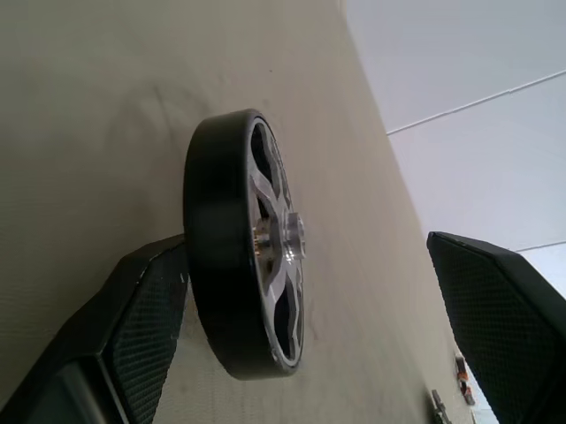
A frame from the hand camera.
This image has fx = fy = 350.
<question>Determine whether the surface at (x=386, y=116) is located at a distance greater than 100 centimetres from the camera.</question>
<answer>no</answer>
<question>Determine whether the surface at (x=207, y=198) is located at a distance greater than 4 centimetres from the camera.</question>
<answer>yes</answer>
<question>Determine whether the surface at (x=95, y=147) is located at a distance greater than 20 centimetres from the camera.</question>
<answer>no</answer>
